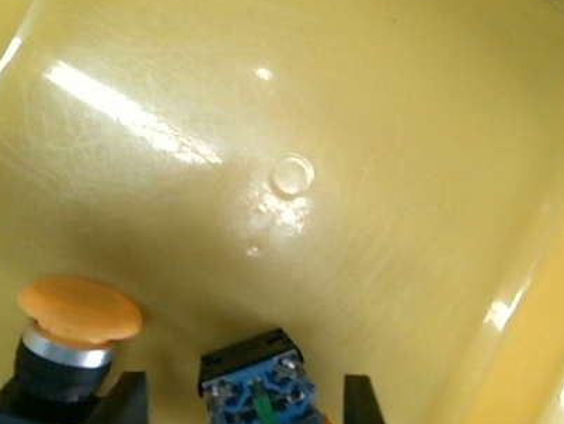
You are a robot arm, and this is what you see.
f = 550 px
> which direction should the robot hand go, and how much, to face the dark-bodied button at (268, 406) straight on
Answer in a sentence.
Along its own axes, the gripper should go toward the dark-bodied button at (268, 406) by 0.6 centimetres to the right and 1.0 centimetres down.
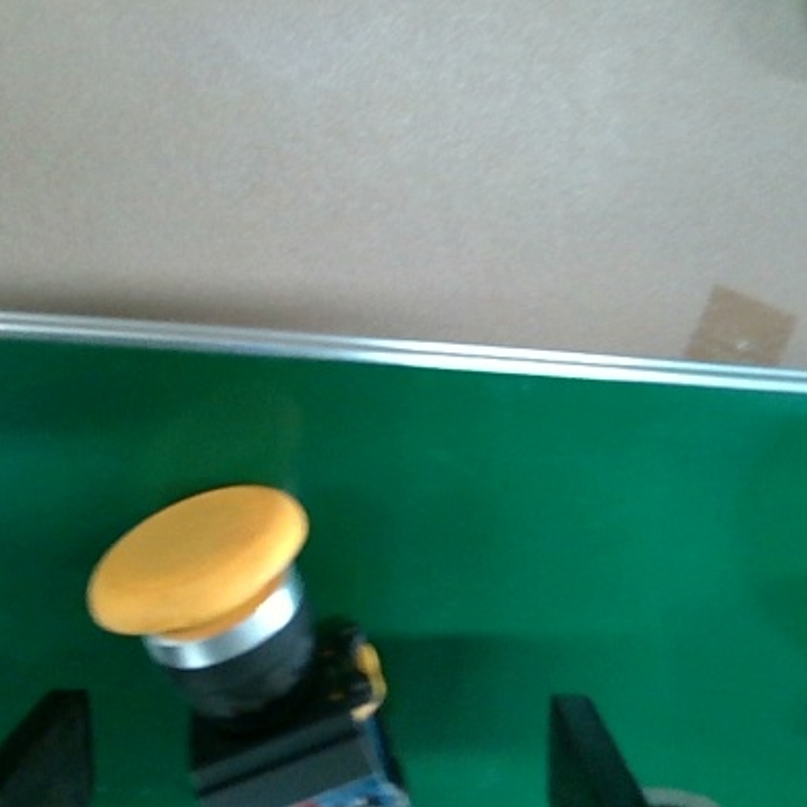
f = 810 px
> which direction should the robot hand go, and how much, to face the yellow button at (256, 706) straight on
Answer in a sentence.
Along its own axes, the gripper should go toward the yellow button at (256, 706) by 1.4 centimetres to the left and 0.5 centimetres up.
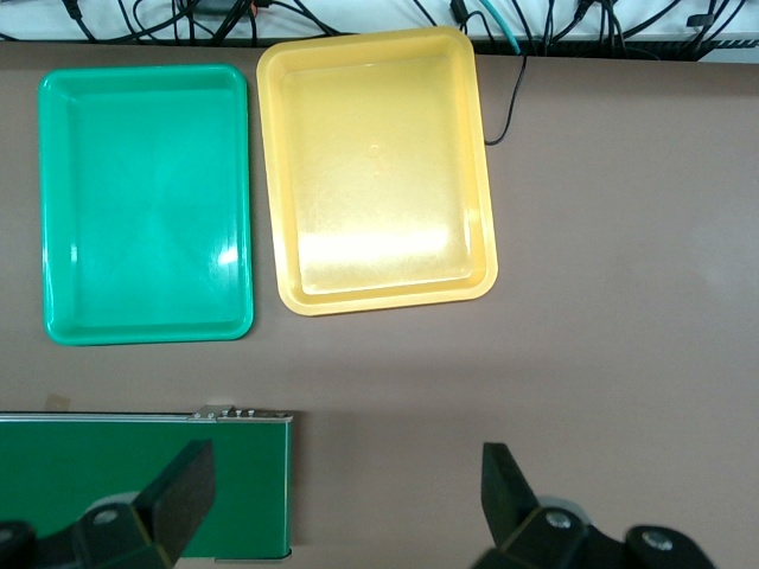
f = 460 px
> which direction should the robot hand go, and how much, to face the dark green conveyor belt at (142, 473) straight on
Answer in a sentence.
Along its own axes, the gripper should go toward the dark green conveyor belt at (142, 473) by 25.0 centimetres to the left and 18.5 centimetres down.
